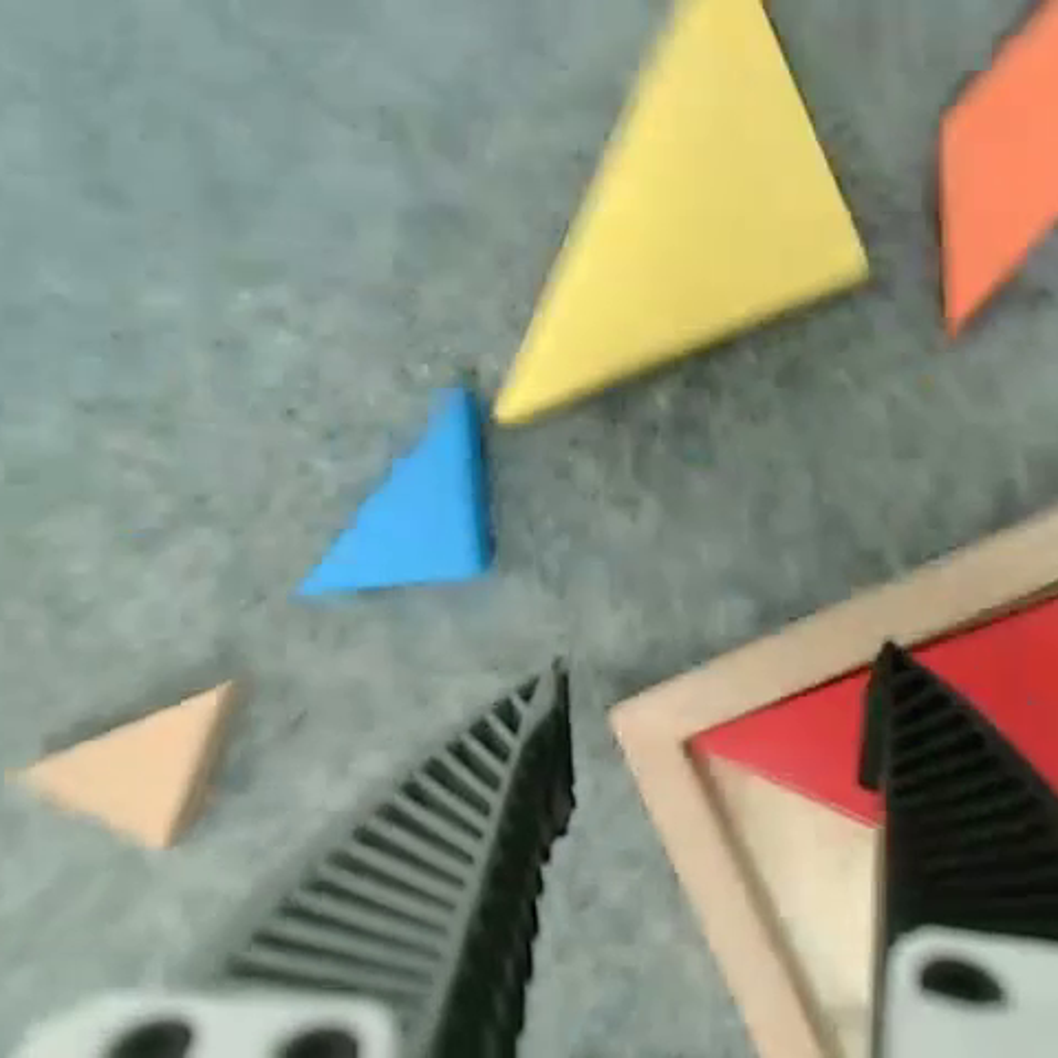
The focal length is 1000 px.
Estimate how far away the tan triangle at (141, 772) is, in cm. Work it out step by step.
True size ~ 2.2 cm
Edge pixels: (122, 726), (171, 844)
Size in pixels = sqrt((171 - 122)**2 + (844 - 726)**2) = 128 px
Distance from the camera = focal length * true size / size in pixels = 1000 * 2.2 / 128 = 17.2 cm
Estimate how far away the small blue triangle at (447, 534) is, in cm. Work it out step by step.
True size ~ 1.9 cm
Edge pixels: (379, 485), (488, 564)
Size in pixels = sqrt((488 - 379)**2 + (564 - 485)**2) = 135 px
Distance from the camera = focal length * true size / size in pixels = 1000 * 1.9 / 135 = 14.1 cm
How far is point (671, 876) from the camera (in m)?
0.154
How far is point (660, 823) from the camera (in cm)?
14.6
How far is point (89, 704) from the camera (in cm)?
17.9
